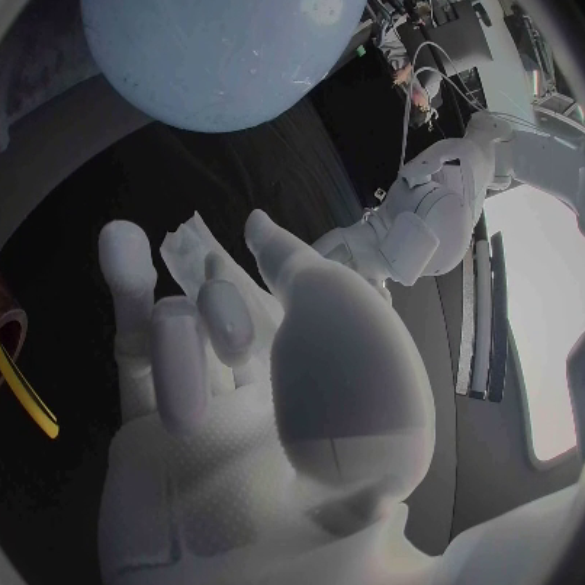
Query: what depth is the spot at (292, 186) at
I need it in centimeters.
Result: Estimated at 117.7 centimeters.
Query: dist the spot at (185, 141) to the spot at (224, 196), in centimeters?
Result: Close to 24.7 centimeters.
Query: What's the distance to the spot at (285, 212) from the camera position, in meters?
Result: 1.054 meters from the camera.
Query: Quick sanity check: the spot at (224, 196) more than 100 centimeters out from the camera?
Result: No.
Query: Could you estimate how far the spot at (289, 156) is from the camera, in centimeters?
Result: Approximately 123.1 centimeters.
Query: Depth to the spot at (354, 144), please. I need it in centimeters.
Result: The camera is 228.3 centimeters from the spot at (354, 144).
